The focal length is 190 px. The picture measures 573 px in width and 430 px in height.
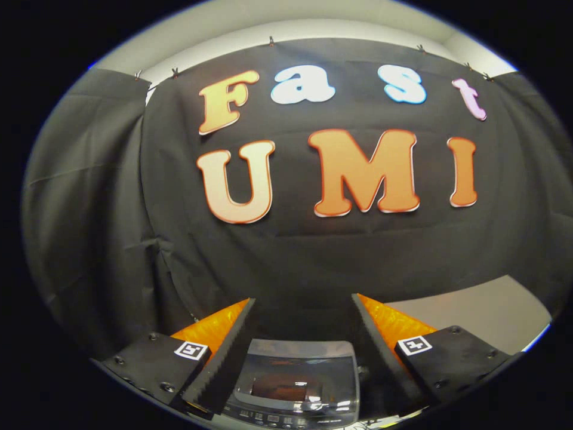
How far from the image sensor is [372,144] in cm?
54.9

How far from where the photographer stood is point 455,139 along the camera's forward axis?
46.5 centimetres

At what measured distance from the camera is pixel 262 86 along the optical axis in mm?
590

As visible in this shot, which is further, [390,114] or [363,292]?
[363,292]

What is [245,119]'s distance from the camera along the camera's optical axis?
0.624 m

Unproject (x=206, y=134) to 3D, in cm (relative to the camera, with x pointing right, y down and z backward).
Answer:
(-33.4, -37.5, -66.7)

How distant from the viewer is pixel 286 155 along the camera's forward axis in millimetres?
615

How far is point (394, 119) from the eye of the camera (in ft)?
1.687

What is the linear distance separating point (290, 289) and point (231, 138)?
712 millimetres

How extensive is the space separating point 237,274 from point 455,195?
95.8 centimetres

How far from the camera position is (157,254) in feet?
2.202

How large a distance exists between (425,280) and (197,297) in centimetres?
104.2

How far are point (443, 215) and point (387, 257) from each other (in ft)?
0.946

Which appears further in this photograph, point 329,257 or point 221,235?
point 221,235

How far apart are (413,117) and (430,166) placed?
221mm

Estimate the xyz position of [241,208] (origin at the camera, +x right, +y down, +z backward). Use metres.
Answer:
(-0.165, -0.026, -0.690)

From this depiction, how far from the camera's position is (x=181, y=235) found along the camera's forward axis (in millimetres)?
759

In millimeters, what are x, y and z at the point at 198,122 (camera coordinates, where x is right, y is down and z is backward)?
(-387, -453, -666)

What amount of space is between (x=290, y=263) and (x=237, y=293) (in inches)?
13.04

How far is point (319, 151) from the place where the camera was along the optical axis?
22.99 inches

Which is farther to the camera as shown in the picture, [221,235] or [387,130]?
[221,235]
